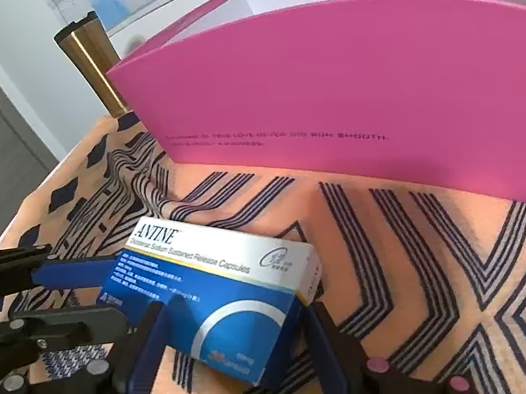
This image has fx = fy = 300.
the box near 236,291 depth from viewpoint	12 cm.
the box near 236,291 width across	6 cm.
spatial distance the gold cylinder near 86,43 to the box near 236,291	47 cm.
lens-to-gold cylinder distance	36 cm.
